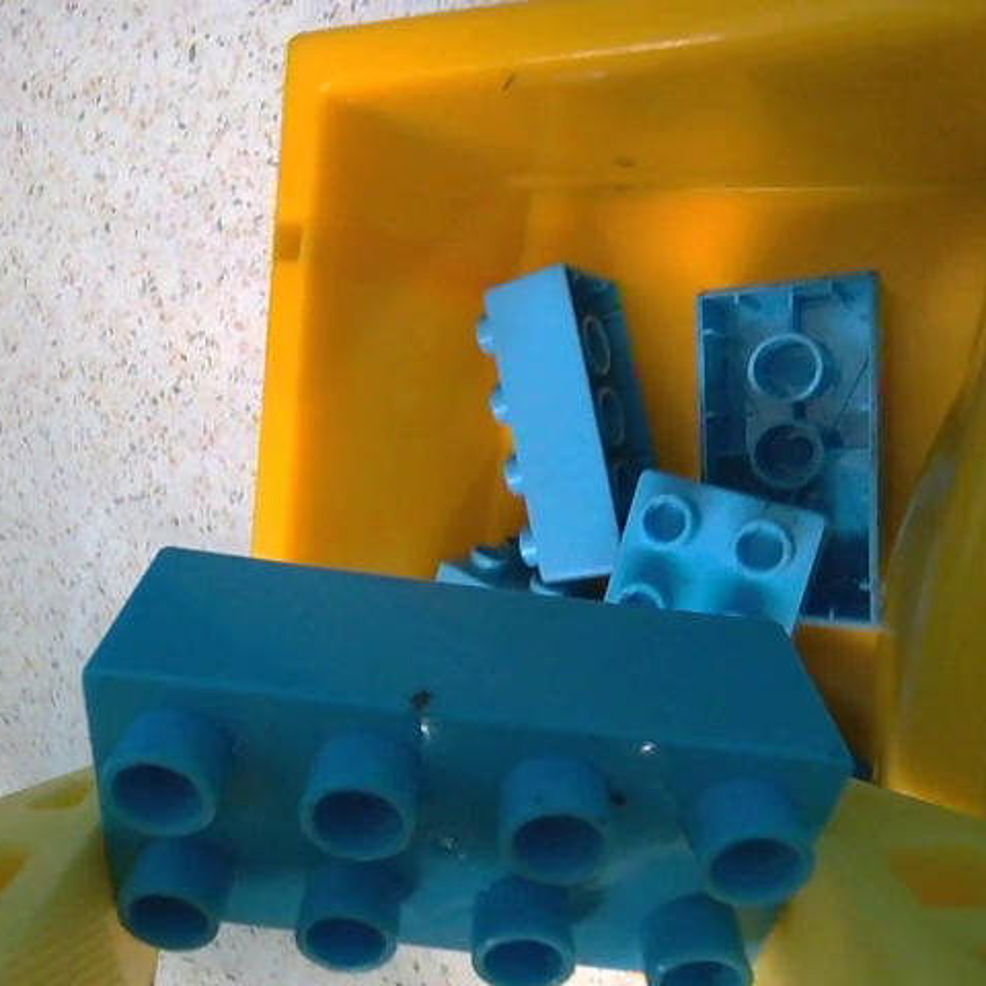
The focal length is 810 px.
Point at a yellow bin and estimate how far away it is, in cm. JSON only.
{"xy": [672, 148], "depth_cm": 14.8}
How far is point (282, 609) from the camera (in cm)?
7.6
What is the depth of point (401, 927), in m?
0.08
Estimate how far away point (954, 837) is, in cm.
7.0
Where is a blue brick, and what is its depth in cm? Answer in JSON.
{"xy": [358, 761], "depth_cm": 6.6}
